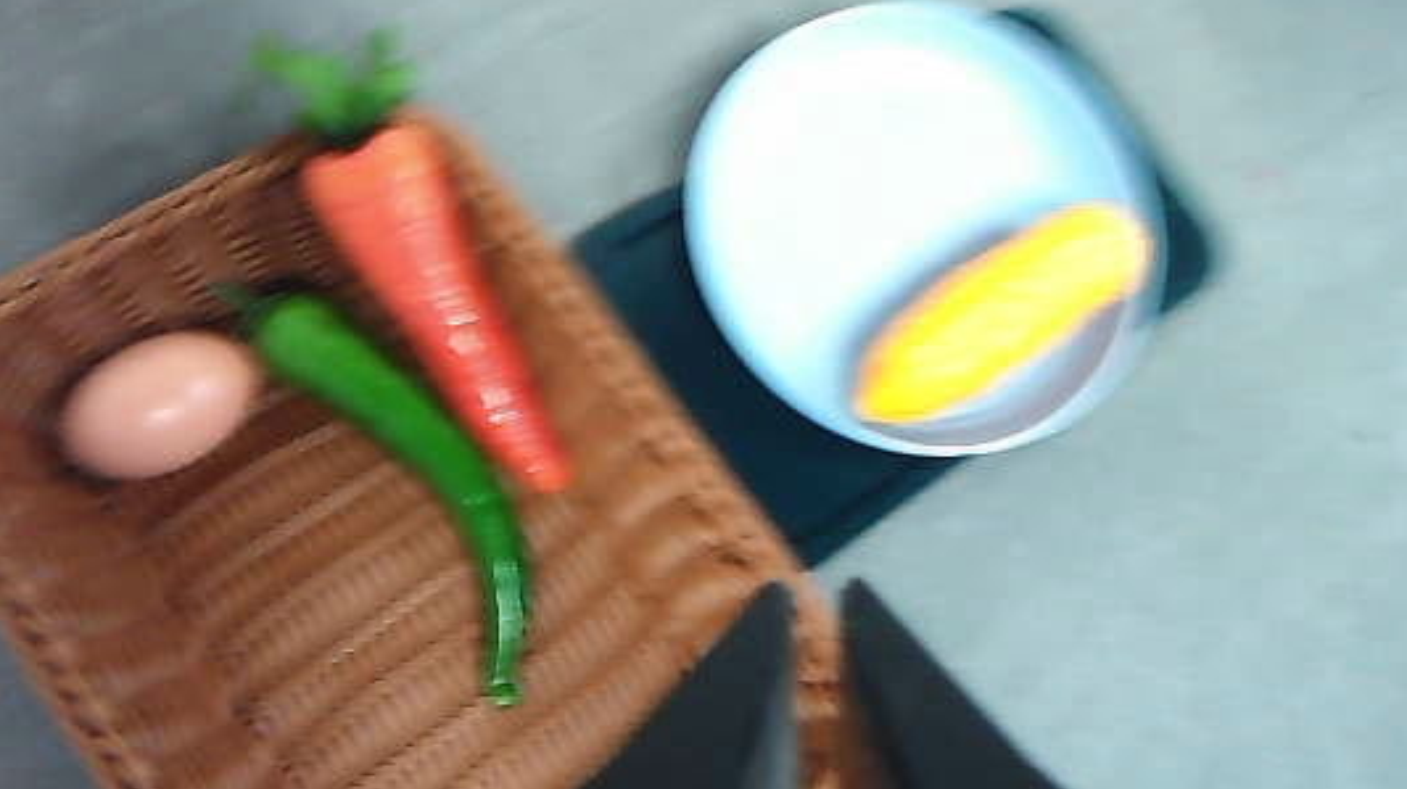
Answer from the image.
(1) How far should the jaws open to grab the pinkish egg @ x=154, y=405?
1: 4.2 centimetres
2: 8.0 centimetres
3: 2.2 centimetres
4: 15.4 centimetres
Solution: 1
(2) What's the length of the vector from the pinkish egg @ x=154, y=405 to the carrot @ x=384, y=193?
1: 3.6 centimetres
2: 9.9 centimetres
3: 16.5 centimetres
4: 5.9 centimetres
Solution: 2
